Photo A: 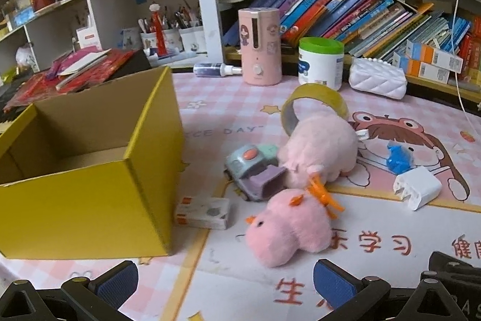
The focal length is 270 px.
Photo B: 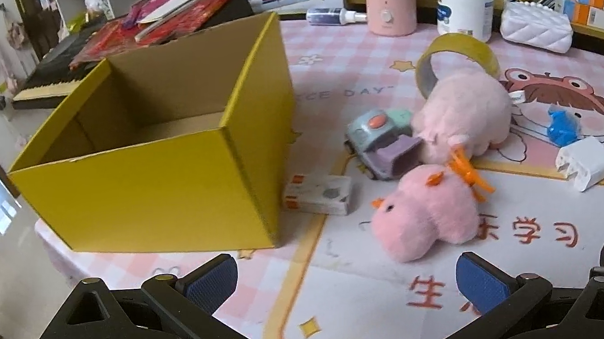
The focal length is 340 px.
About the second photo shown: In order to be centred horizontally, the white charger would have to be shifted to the left.
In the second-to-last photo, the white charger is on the right.
